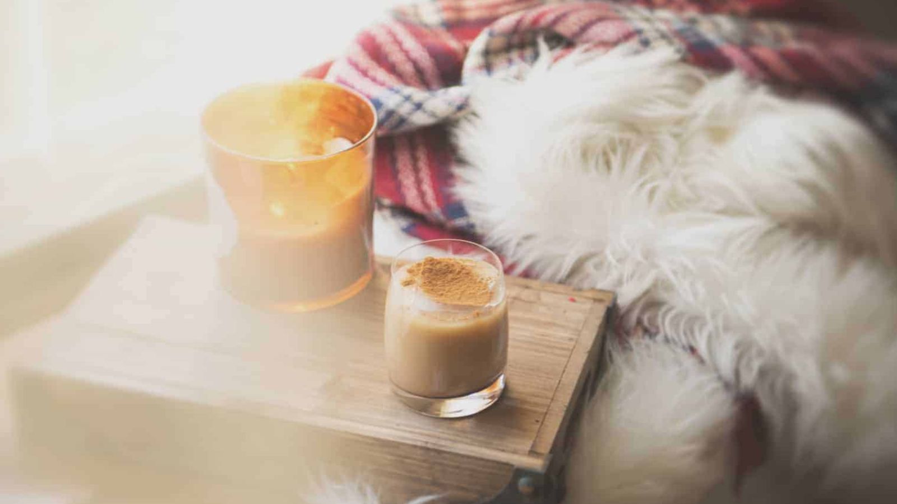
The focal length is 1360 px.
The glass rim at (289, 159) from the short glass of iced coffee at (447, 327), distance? 14.2 cm.
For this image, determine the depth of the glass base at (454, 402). 77.3 cm.
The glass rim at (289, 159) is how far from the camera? 79.9 cm.
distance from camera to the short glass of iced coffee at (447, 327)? 75.1 cm.
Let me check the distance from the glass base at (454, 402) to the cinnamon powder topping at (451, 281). 7.0 cm.
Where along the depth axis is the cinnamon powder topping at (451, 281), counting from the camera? 76.8 cm.
